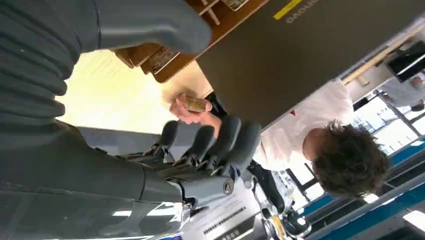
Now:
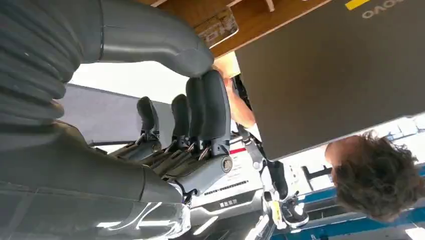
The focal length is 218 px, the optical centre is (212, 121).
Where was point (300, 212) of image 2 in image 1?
[302, 222]
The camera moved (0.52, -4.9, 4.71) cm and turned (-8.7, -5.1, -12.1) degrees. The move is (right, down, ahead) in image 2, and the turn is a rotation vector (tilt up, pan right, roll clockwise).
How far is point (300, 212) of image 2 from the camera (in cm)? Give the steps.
Same point in image 1: (302, 222)
Lens distortion: small
Without the rotation = (302, 222) rotated by (8.7, 5.1, 12.1) degrees = (299, 205)
Parallax in y = 205 − 212 = -7 px, too small to triangulate
Depth by eye ≈ 196.6 cm
